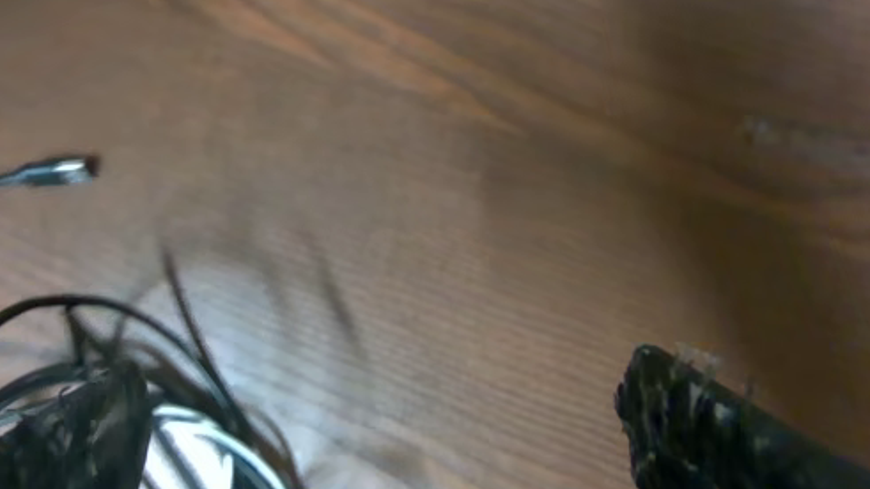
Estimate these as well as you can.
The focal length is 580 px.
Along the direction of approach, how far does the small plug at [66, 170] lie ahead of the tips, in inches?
7.9 in.
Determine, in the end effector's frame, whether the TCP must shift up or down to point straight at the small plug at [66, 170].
Down.
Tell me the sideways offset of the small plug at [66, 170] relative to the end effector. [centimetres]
Left by 15.7 cm.
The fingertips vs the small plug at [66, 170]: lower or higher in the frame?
Lower.
